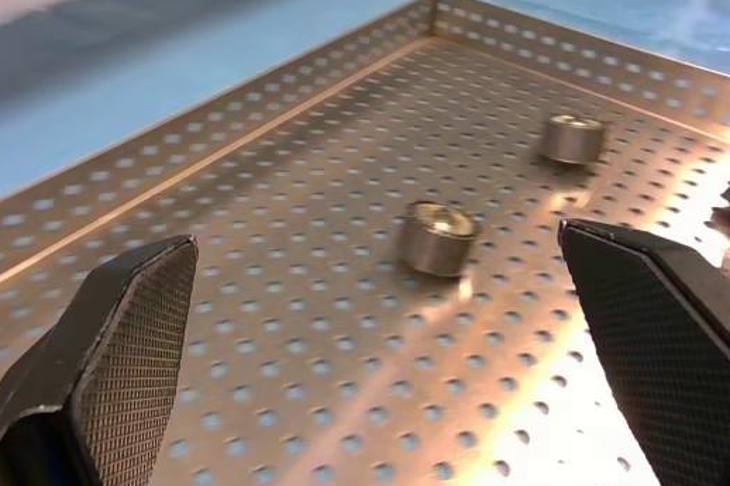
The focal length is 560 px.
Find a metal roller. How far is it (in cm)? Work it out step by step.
Location: (438, 235)
Endpoints: (403, 228), (469, 250)
Span in pixels = sqrt((469 - 403)^2 + (250 - 228)^2) = 70 px
Actual span: about 3.2 cm
Depth = focal length * actual span / span in pixels = 560 * 3.2 / 70 = 25.6 cm
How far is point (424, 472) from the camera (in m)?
0.20
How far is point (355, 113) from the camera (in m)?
0.38
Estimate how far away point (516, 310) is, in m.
0.26
